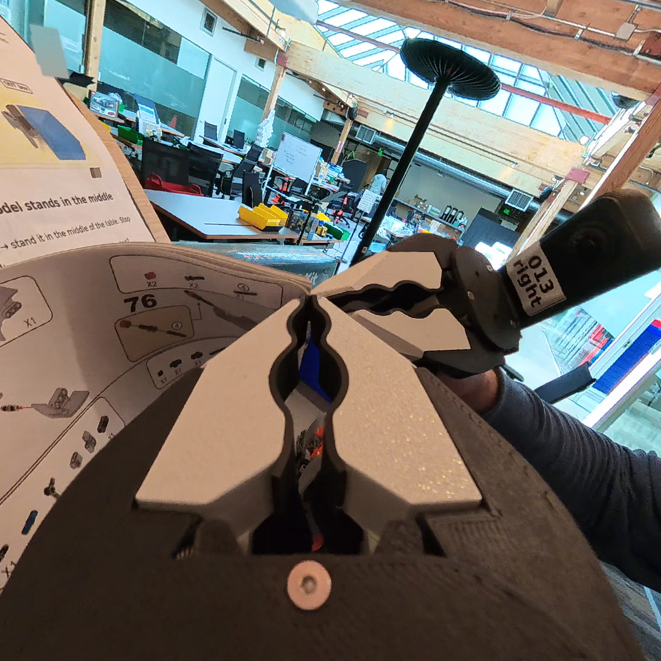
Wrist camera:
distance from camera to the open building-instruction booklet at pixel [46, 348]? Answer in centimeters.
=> 12.2 cm
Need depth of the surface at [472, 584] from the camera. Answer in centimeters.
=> 5.0 cm
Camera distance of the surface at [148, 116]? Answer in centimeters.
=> 447.6 cm
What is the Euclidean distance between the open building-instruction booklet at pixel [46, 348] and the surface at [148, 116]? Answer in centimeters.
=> 559.5 cm
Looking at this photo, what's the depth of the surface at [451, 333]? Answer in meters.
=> 0.201 m
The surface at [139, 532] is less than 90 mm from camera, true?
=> yes
